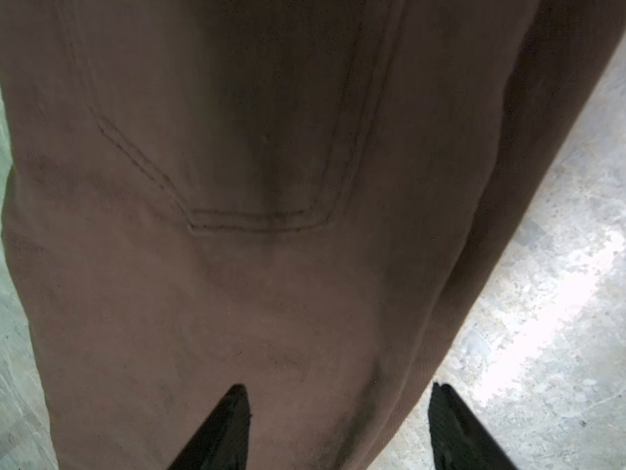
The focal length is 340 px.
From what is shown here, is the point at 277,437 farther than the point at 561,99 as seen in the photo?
Yes

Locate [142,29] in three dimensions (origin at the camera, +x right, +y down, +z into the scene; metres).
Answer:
(-0.061, -0.069, 0.122)

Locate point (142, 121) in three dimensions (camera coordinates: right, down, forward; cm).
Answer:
(-6.7, -4.3, 13.9)

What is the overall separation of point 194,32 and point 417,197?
0.09 m

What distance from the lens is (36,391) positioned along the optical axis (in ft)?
1.23

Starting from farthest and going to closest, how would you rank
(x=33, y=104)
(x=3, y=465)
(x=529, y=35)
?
(x=3, y=465)
(x=33, y=104)
(x=529, y=35)

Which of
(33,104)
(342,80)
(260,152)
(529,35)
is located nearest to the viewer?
(529,35)

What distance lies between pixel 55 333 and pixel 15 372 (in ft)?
0.66

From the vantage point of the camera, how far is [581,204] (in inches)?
3.79

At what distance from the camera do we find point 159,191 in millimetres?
148

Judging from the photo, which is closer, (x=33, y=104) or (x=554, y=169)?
(x=554, y=169)

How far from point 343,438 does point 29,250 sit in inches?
8.03

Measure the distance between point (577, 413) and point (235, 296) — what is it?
0.453 ft

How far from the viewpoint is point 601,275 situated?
0.10 meters

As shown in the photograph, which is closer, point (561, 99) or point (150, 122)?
point (561, 99)

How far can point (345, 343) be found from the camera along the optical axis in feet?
0.48

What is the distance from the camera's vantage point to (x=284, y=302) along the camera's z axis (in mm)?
147

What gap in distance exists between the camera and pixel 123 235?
168mm

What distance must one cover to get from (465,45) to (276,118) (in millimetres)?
63

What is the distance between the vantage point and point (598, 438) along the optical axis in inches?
4.82

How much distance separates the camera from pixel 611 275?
0.10 metres

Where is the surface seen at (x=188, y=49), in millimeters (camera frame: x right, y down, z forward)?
(-43, -61, 118)

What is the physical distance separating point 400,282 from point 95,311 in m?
0.18
